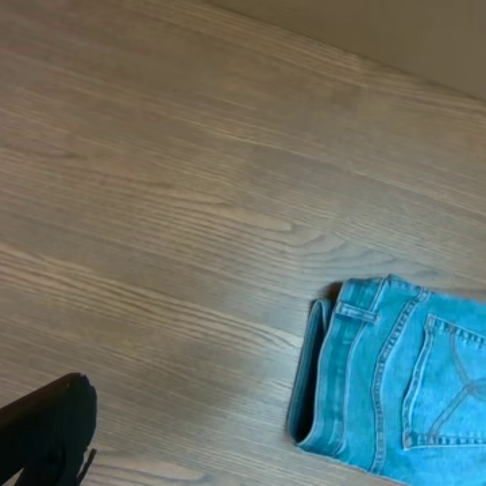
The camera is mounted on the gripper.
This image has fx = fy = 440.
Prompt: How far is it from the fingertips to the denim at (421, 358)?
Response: 42.6 cm

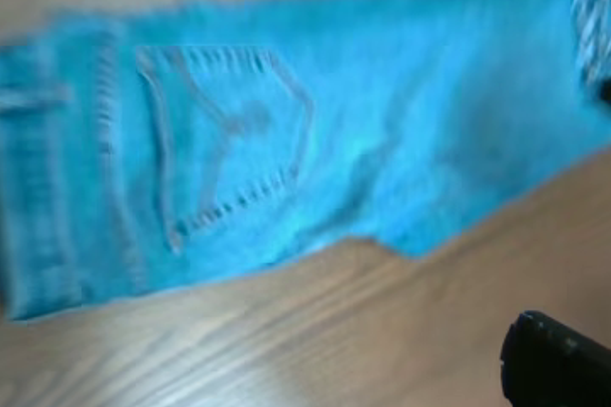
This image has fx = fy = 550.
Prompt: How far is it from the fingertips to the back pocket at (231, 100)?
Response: 35.1 cm

